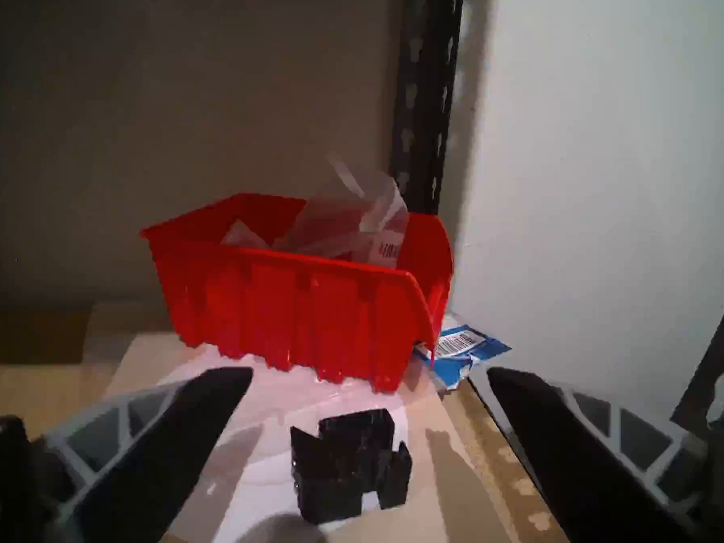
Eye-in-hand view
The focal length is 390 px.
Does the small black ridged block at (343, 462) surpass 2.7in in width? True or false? false
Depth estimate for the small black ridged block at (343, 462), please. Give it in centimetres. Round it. 14cm
